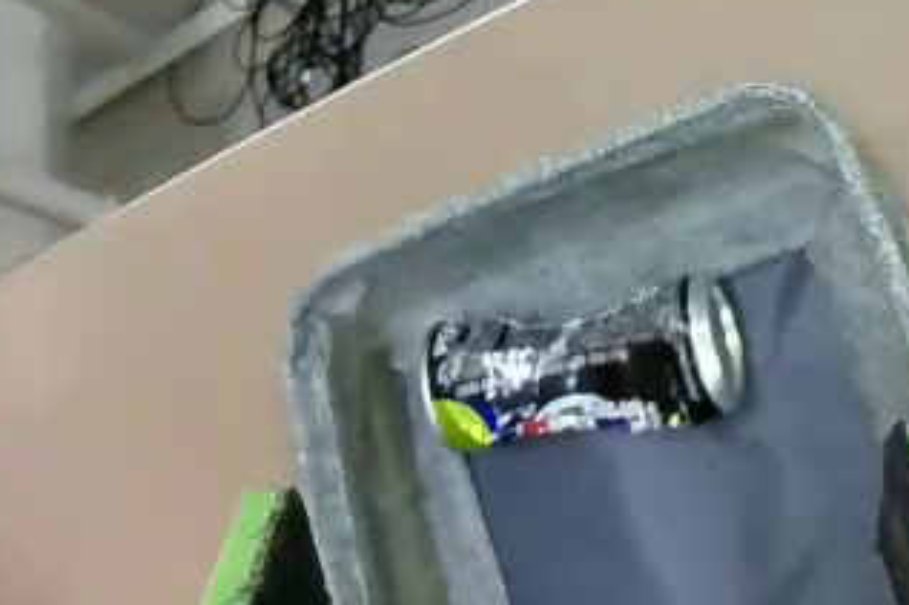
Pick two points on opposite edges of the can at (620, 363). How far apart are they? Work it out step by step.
Physical size: about 12.3 cm
Edge pixels: (424, 398), (740, 342)
Size in pixels = sqrt((740 - 424)^2 + (398 - 342)^2) = 321 px
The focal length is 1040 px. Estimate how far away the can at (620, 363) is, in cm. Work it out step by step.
Depth = focal length * physical size / size in pixels = 1040 * 12.3 / 321 = 39.9 cm
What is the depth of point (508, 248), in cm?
40.6
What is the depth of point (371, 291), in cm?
40.8
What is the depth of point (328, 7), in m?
1.720
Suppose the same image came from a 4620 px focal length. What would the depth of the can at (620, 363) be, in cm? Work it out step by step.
Depth = focal length * physical size / size in pixels = 4620 * 12.3 / 321 = 177.0 cm
